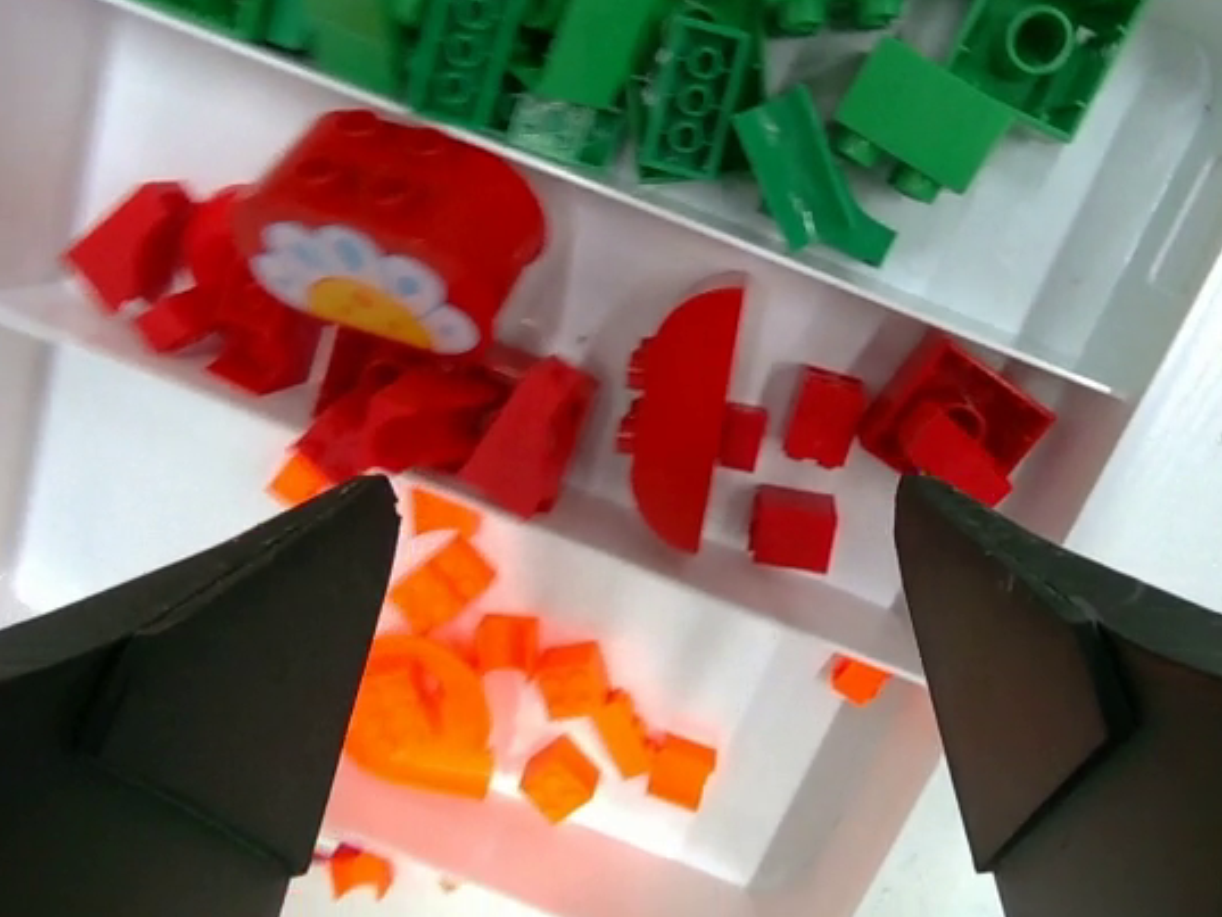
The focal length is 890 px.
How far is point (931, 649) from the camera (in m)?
0.127
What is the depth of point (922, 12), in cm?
19.8
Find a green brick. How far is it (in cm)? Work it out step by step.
Pixel: (1047, 21)
Edge pixels: (973, 1), (1110, 69)
Span in pixels = √((1110 - 973)² + (69 - 1)²) = 153 px
Physical span ≈ 3.1 cm
Distance from the camera = focal length × physical span / span in pixels = 890 × 3.1 / 153 = 18.0 cm
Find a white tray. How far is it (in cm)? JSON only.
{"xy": [98, 453], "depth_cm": 25.3}
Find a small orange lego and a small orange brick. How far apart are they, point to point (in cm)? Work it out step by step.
Small orange lego: pixel (558, 781), depth ≈ 24.9 cm
Small orange brick: pixel (572, 681), depth ≈ 24.2 cm
Gap across the image ≈ 3.1 cm
Depth gap = 24.9 - 24.2 = 0.7 cm
Straight-line distance = √(gap across the image² + depth gap²) = √(3.1² + 0.7²) = 3.2 cm
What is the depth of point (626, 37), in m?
0.185
